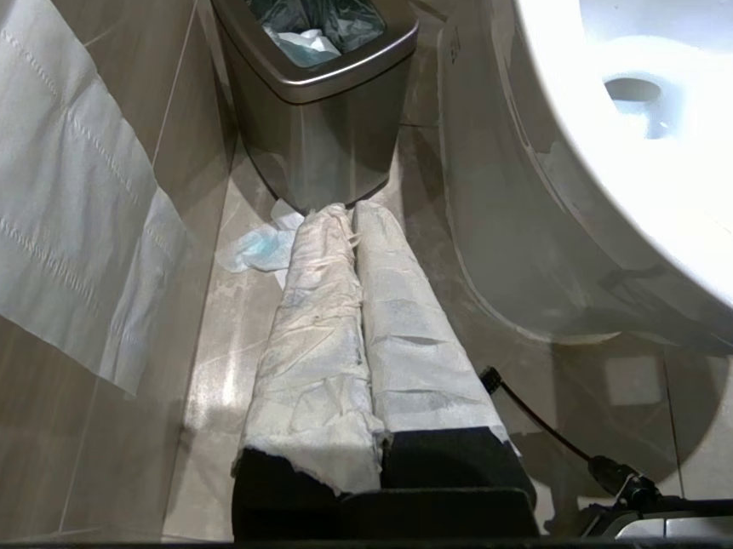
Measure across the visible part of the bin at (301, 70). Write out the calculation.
Actual size: about 22.3 cm
Opposite edges: (231, 86), (415, 45)
Size in the image = sqrt((415 - 231)^2 + (86 - 45)^2) = 189 px
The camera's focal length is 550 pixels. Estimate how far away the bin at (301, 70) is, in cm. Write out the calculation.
Depth = focal length * actual size / size in the image = 550 * 22.3 / 189 = 64.9 cm
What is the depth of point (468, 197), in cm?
73.8
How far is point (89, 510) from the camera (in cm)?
47.2
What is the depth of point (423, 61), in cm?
94.8
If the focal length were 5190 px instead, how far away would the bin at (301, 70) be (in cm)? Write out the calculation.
Depth = focal length * actual size / size in the image = 5190 * 22.3 / 189 = 612.4 cm
